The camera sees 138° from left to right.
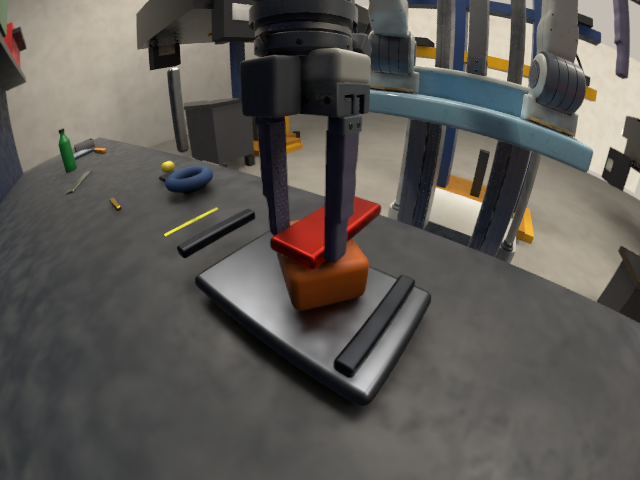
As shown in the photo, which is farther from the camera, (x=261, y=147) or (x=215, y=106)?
(x=215, y=106)

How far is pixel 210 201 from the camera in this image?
0.486m

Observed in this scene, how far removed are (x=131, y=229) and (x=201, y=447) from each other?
0.404m

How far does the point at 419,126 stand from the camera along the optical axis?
26.58 inches

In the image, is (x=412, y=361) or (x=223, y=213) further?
(x=223, y=213)

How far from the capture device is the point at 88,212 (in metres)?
0.472

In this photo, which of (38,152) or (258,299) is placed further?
(38,152)

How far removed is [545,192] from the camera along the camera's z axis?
298.8 cm

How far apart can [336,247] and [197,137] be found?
3.456 metres

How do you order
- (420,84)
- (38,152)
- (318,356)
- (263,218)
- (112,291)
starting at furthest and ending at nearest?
(38,152), (420,84), (263,218), (112,291), (318,356)

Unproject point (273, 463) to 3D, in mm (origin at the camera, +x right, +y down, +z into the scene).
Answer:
(-33, 160, 141)

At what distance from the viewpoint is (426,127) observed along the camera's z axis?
66.4cm

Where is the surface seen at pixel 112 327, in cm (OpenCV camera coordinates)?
(-23.8, 10.0, 22.8)

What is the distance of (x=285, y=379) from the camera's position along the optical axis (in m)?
0.203

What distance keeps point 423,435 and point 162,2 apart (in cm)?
403.6

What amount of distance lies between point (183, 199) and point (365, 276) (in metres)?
0.438

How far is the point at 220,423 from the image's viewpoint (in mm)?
164

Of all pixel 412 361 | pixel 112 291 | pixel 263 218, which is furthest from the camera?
pixel 263 218

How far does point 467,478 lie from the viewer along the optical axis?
0.387 ft

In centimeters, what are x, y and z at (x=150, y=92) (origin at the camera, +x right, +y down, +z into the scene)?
(-382.6, -333.0, 449.9)

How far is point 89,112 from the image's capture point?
3.539m

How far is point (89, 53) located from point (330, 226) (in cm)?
655.2

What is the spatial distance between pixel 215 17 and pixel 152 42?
5.327 feet
